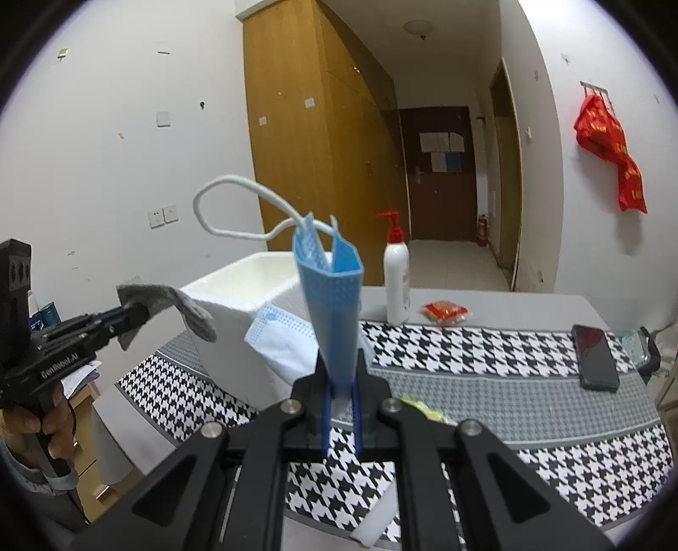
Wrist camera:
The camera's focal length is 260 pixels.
- which nearer the spot at x=168, y=325 vs the box at x=242, y=293: the box at x=242, y=293
- the spot at x=359, y=168 observed depth: 1796 mm
- the spot at x=232, y=143 ↔ the spot at x=189, y=293 distance: 1512 mm
- which farther the blue face mask at x=333, y=297 vs the spot at x=372, y=169: the spot at x=372, y=169
- the white pump bottle at x=396, y=280 z distance from camera: 427 mm
